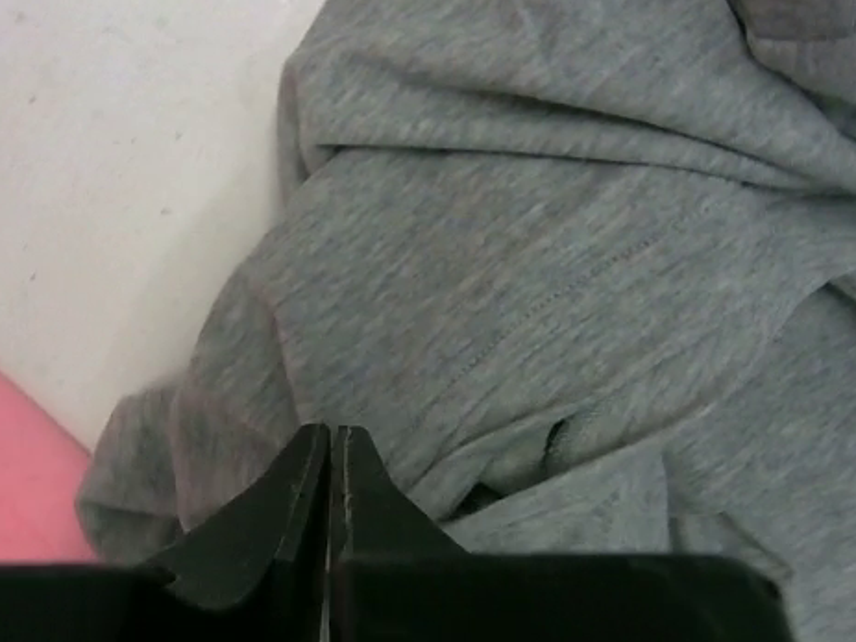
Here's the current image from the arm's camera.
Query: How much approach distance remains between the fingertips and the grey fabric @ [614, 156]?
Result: 4.4 centimetres
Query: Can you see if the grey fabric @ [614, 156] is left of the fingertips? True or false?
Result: False
